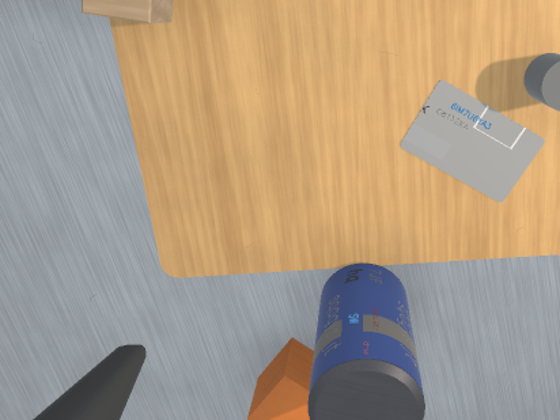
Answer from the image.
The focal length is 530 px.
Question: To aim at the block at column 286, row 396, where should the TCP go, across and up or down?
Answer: In its own frame, the gripper should go toward the block at column 286, row 396 by 2.1 inches left and 8.4 inches down.

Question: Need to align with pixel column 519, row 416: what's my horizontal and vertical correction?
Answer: In its own frame, the gripper should go toward pixel column 519, row 416 by 5.3 inches right and 10.7 inches down.

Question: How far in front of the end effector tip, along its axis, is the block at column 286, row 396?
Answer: Along the gripper's pointing direction, the block at column 286, row 396 lies ahead of the fingertips by 8.8 inches.

